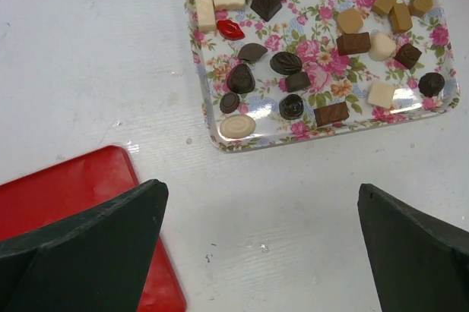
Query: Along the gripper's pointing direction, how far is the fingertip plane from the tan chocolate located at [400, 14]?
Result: Around 0.281 m to go.
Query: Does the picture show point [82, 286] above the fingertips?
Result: Nope.
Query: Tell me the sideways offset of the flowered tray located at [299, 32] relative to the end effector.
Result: Estimate: 0.034 m right.
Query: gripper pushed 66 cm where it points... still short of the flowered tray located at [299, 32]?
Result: nope
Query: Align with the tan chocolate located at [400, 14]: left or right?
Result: Pretty sure it's right.
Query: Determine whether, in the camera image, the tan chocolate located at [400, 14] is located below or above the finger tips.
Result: In the camera image, the tan chocolate located at [400, 14] is above the finger tips.
